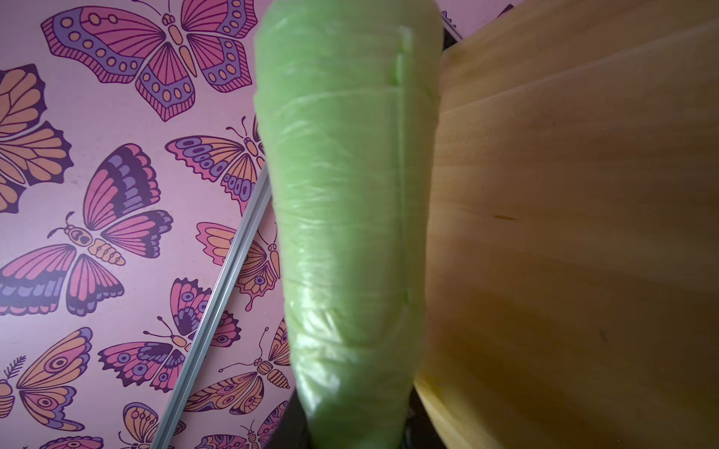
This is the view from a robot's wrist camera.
How far is pixel (141, 391) from me, looking through this camera?
(A) 496mm
(B) 767mm
(A) 496mm

Quick one: depth of pixel (259, 108)?
(A) 64mm
(B) 39mm
(C) 106mm
(A) 64mm

What's the camera depth reading for pixel (91, 158)?
(A) 111mm
(B) 709mm
(C) 206mm
(D) 382mm
(D) 382mm

